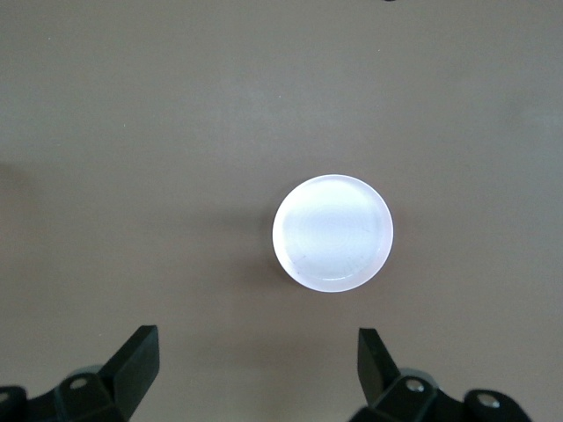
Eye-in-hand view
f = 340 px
How far left/right must the TCP travel to sit in line with the white plate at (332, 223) (mm)?
92 mm right
If the hand keeps moving straight where it points, how far until the fingertips are level with the white plate (mm)?
376 mm
